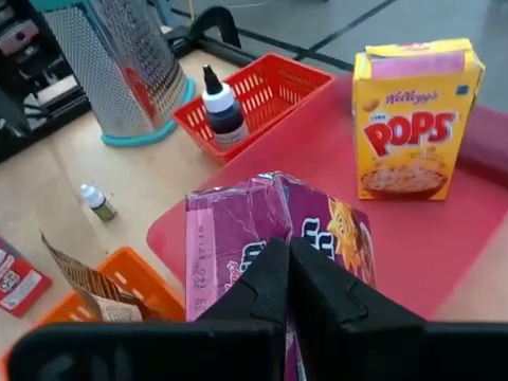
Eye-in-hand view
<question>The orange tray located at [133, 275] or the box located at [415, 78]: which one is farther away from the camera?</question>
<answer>the orange tray</answer>
